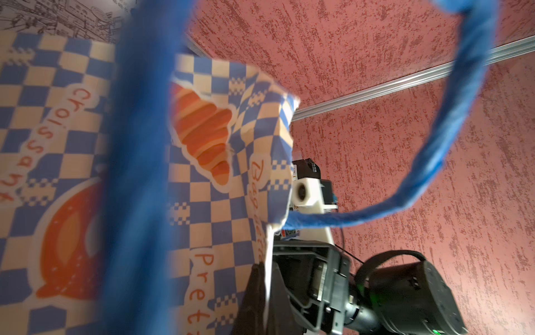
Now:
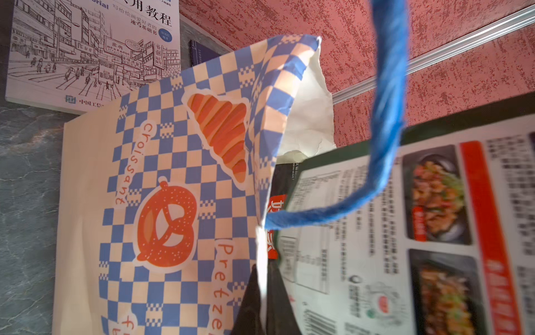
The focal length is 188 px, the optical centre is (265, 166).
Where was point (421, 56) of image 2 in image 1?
[362, 91]
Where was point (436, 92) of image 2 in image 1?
[372, 121]
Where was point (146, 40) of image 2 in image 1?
[115, 14]
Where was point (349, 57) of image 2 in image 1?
[307, 80]
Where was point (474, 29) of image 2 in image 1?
[397, 77]
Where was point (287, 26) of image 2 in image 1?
[257, 40]
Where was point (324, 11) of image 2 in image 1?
[290, 35]
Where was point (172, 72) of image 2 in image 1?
hidden
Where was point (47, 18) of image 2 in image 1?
out of view
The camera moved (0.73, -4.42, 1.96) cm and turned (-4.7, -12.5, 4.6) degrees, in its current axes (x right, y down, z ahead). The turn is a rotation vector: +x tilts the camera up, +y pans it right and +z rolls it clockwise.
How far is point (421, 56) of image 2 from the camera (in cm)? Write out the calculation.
Match in image 1: (362, 91)
Lens distortion: small, but non-square pixels can throw off triangulation
Estimated depth ~ 65.9 cm
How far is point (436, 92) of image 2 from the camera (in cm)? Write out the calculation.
Match in image 1: (372, 121)
Lens distortion: small
Without the rotation = (372, 121) rotated by (4.7, 12.5, -4.6) degrees = (434, 83)
Disparity in y = 83 - 92 = -9 px, too small to triangulate
Estimated depth ~ 65.4 cm
